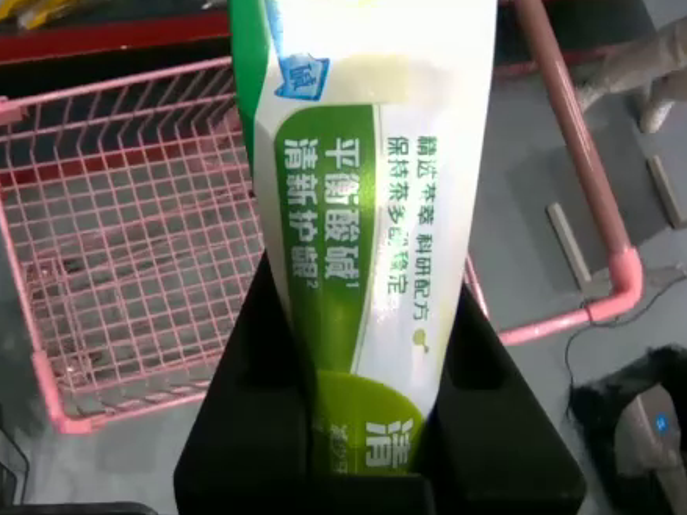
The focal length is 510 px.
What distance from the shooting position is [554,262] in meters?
1.784

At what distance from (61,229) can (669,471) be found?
5.849 ft

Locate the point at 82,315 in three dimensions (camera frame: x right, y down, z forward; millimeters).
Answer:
(-568, 127, 1063)

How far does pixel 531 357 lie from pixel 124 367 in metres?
1.229

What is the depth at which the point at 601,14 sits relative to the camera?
1853 millimetres

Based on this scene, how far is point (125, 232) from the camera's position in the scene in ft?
3.727

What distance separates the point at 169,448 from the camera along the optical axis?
3.752 feet

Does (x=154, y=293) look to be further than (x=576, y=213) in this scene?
No

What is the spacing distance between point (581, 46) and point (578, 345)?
101.1cm

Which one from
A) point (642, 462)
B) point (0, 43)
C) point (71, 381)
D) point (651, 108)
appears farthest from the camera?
point (651, 108)

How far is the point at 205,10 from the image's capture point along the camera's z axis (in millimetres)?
791

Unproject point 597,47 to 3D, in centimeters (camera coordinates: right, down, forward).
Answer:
(86.5, -72.1, 181.7)

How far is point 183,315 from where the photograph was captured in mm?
1195

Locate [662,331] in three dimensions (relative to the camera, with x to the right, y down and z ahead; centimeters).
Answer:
(118.3, 27.6, 199.6)

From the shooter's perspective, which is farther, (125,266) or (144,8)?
(125,266)

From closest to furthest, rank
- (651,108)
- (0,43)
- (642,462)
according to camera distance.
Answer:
1. (0,43)
2. (642,462)
3. (651,108)

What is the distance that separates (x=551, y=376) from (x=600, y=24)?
1229 mm

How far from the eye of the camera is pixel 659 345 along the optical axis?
196.8cm

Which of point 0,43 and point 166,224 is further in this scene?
point 166,224

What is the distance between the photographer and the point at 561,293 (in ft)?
5.840

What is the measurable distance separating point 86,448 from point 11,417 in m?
0.167

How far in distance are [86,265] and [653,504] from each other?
1.749 m

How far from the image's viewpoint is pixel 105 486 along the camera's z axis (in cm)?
108.5
